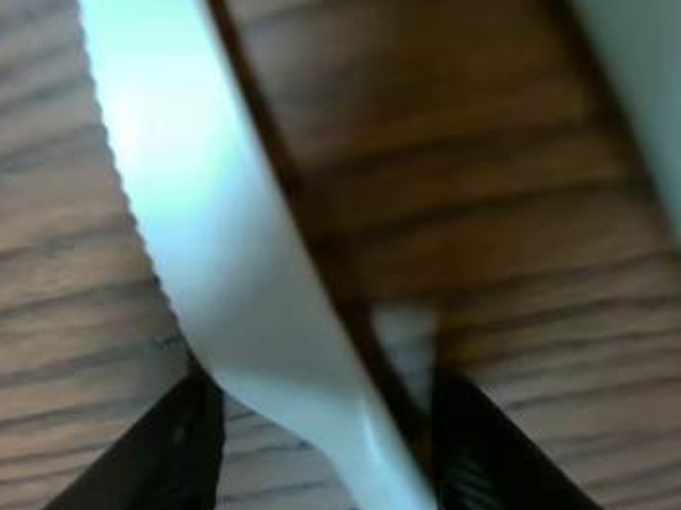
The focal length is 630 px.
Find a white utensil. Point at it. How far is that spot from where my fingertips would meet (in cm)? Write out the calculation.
Where the fingertips would meet: pixel (315, 403), depth ≈ 9.5 cm
White utensil: pixel (259, 326), depth ≈ 8.3 cm
Forward = object depth − fingertip depth = 8.3 − 9.5 = -1.2 cm
Right of the fingertips ≈ -0.7 cm
Down from the fingertips ≈ -1.4 cm
Straight-line distance = √(forward² + right² + down²) = √((-1.2)² + (-0.7)² + (-1.4)²) = 2.0 cm
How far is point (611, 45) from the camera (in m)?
0.07
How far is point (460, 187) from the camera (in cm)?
8.3
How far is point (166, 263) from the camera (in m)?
0.08
